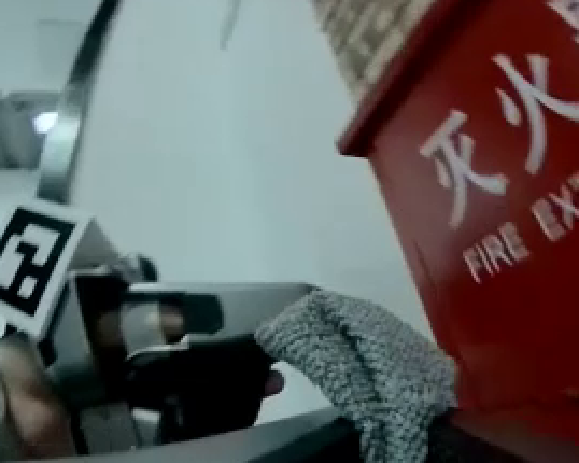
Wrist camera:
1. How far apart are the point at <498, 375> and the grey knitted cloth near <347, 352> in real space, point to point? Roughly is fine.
0.13 m.
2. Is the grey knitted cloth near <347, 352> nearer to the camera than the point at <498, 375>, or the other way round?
The grey knitted cloth near <347, 352>.
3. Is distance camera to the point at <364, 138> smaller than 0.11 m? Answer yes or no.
No.
